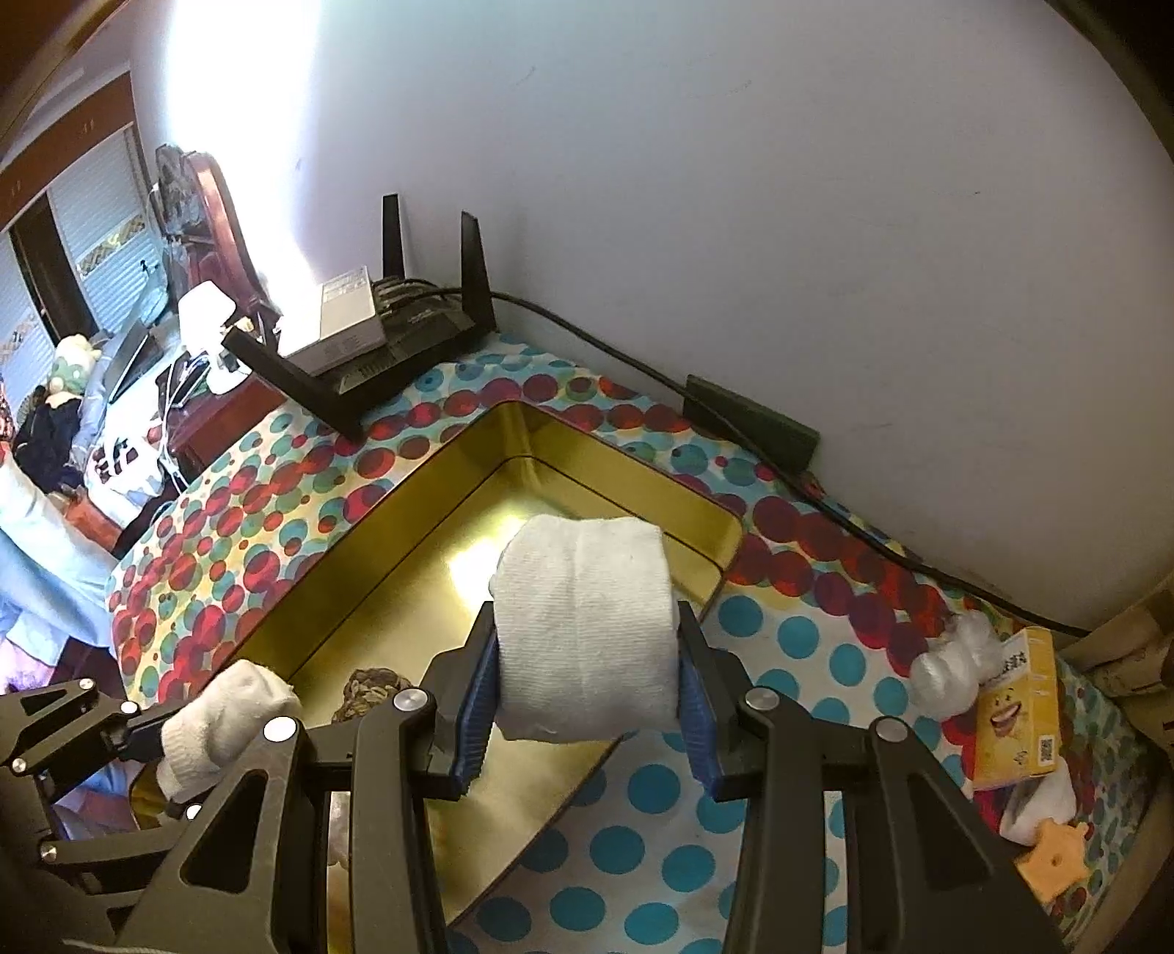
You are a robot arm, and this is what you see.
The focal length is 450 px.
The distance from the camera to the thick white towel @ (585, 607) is 10.2 cm.
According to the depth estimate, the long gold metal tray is 23.1 cm from the camera.
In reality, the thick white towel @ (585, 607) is 4.2 cm wide.
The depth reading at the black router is 33.7 cm.
